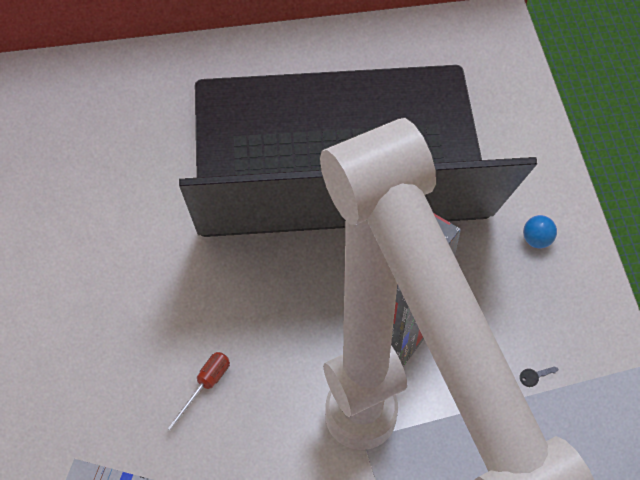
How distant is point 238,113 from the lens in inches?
51.84

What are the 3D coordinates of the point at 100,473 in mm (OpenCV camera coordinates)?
(-232, 246, 1071)

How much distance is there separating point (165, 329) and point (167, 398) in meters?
0.085

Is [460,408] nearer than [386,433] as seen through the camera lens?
Yes

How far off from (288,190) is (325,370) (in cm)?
18.9

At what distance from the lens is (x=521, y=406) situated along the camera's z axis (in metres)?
0.695

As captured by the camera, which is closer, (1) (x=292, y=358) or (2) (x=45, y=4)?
(1) (x=292, y=358)

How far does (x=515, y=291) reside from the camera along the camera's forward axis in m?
1.192

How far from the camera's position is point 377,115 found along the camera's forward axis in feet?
4.320

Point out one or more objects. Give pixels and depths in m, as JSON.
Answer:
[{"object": "screwdriver", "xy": [206, 379], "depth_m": 1.106}, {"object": "key", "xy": [534, 375], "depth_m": 1.131}]

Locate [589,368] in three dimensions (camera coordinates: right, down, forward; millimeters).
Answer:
(303, 144, 1140)

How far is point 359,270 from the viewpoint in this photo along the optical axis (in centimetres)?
81.4

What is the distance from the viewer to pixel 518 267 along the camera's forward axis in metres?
1.210

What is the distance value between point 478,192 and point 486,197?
28mm

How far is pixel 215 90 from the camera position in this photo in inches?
52.65

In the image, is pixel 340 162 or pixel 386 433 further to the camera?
pixel 386 433

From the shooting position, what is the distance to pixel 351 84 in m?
1.344

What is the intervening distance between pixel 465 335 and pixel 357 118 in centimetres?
65.8
